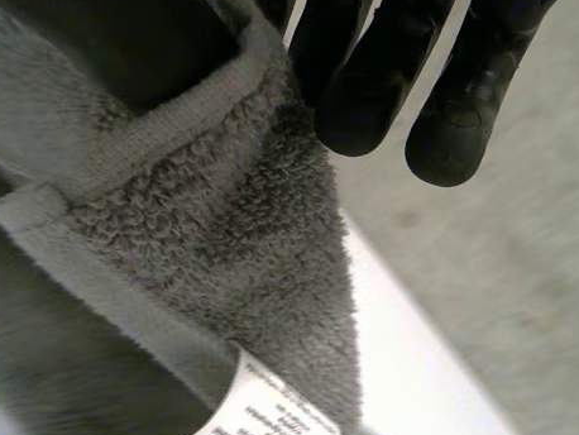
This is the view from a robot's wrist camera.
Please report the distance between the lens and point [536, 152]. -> roughly 24.9 inches
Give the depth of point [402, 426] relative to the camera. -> roughly 19.0 inches
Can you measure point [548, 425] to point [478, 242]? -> roughly 9.9 inches
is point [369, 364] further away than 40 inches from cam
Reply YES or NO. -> NO
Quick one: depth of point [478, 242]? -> roughly 26.7 inches
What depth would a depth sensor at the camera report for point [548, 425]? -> roughly 26.1 inches
